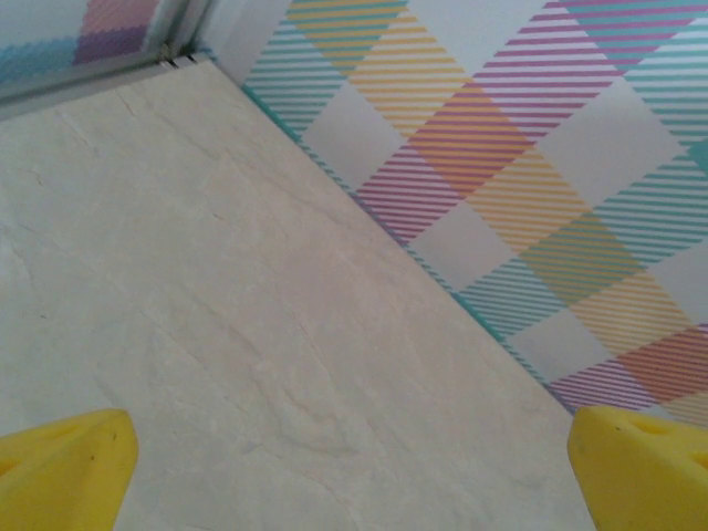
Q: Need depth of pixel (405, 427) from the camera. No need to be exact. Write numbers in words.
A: thirty-six centimetres
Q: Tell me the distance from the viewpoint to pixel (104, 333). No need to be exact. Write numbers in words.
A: twenty-five centimetres
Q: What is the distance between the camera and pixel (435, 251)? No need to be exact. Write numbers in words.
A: fifty-one centimetres
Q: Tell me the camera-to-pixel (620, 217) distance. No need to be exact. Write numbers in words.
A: forty-two centimetres
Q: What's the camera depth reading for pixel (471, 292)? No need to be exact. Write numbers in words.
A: fifty-two centimetres
